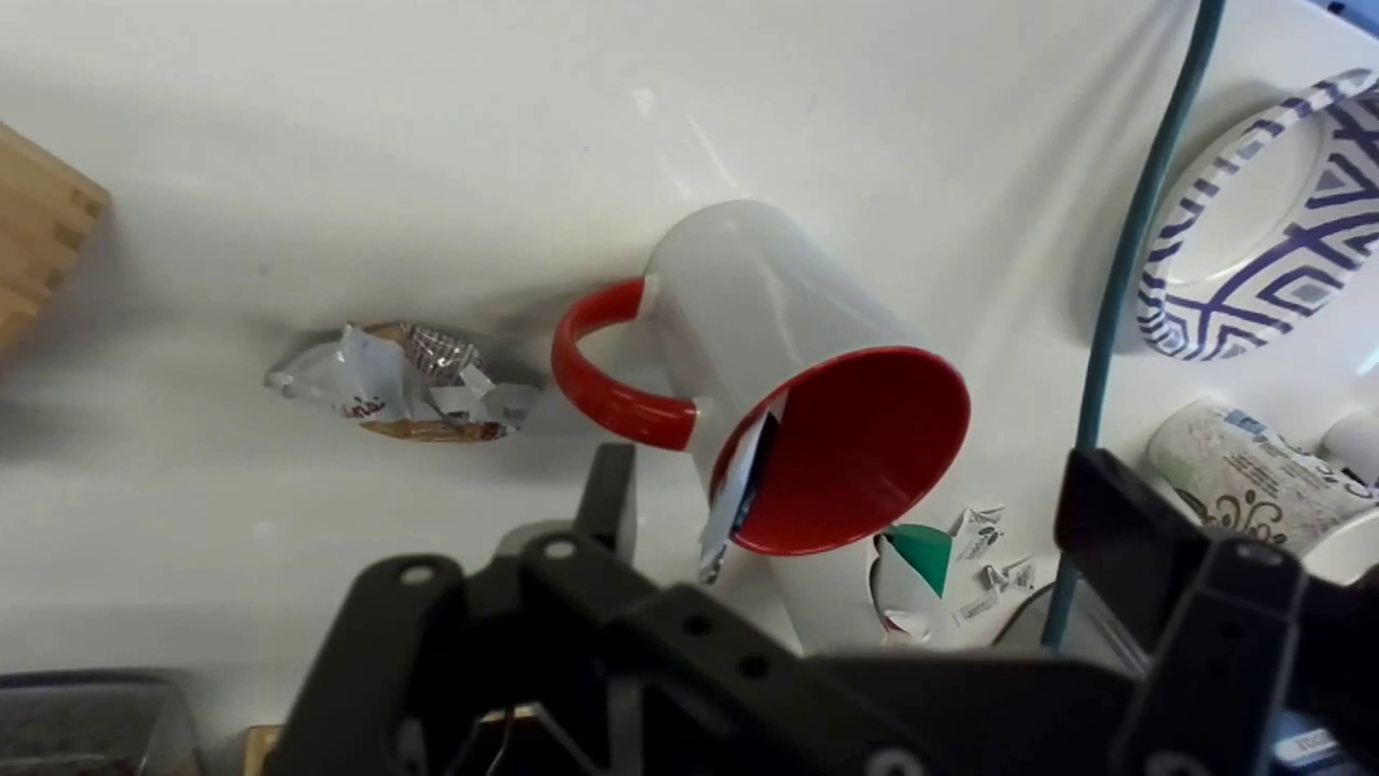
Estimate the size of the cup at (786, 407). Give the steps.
Real size ≈ 12.7 cm
Edges: (642, 275), (902, 514)
Apparent size = sqrt((902 - 642)^2 + (514 - 275)^2) = 353 px
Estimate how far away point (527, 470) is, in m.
0.358
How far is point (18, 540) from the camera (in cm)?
30.2
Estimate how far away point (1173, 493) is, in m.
0.517
